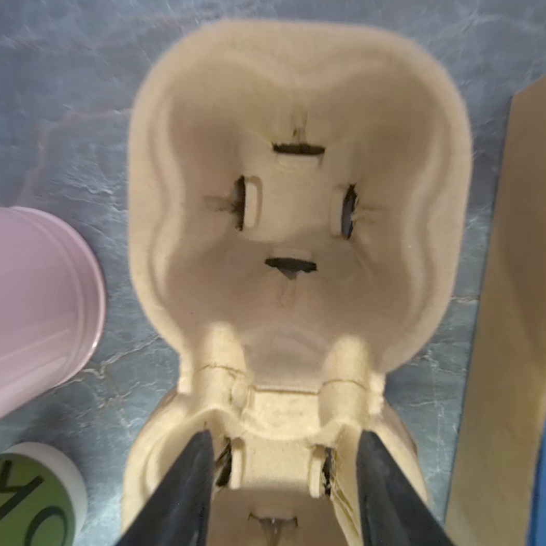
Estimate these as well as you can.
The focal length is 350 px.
Measured left/right from the fingertips, the tray at (297, 115) sits 0.7 cm right.
To point straight at the tray at (297, 115), the robot's hand shifts in its camera picture up.
Along the tool axis, the tray at (297, 115) sits beyond the tool tip by 7.5 cm.
